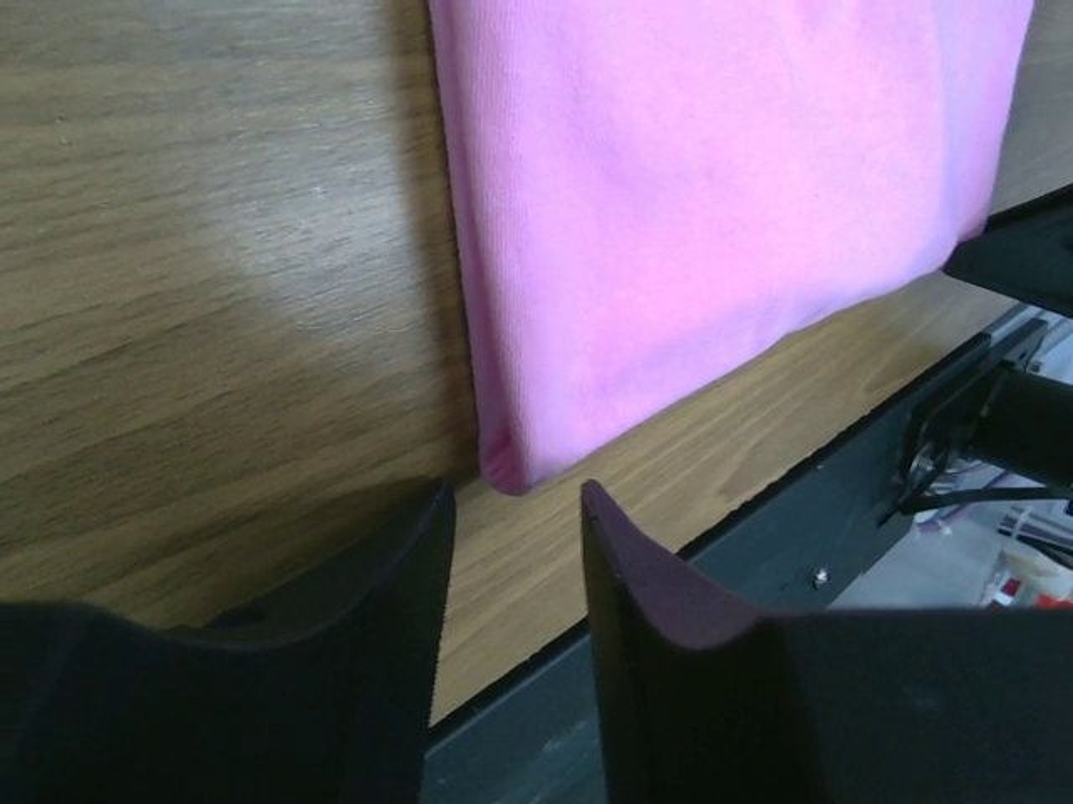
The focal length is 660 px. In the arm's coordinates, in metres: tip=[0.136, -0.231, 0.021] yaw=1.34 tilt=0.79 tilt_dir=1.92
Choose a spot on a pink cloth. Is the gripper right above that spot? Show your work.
Pink cloth: at (691, 176)
Where the gripper would land: (512, 492)
Error right in the image ≈ 0.049 m
Error up in the image ≈ 0.064 m
Image right, in the arm's axes = (cos(yaw), sin(yaw)) = (cos(1.34), sin(1.34)) = (0.229, 0.973)
Image up, in the arm's axes = (-sin(yaw), cos(yaw)) = (-0.973, 0.229)
Move = error right × image right + error up × image up = 0.049 × (0.229, 0.973) + 0.064 × (-0.973, 0.229) = (-0.051, 0.062) m
New position = tip + move = (0.136, -0.231) + (-0.051, 0.062) = (0.085, -0.169) m
Length of the move = √((-0.051)² + 0.062²) = 0.080 m
Lined up (within 0.02 m)? 0.080 ≥ 0.02, so no
